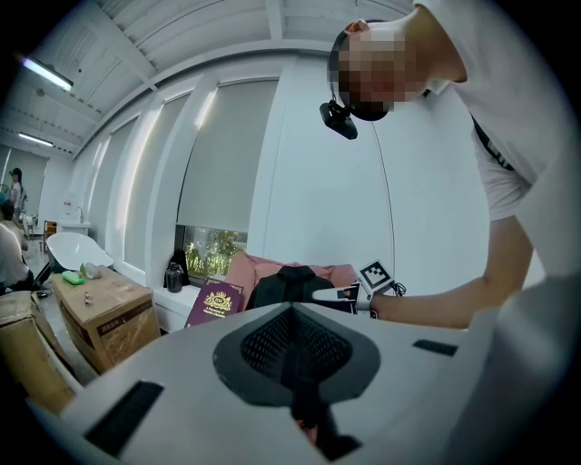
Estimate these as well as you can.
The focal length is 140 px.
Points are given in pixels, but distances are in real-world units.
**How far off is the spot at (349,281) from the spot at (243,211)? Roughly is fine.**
Approx. 85 centimeters.

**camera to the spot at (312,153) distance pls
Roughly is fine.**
Approx. 76 centimeters.

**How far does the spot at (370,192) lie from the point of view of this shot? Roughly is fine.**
Approx. 74 centimeters.

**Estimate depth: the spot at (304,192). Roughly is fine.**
Approx. 76 centimeters.

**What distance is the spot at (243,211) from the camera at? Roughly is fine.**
Approx. 100 centimeters.

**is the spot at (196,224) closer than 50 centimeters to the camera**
No.

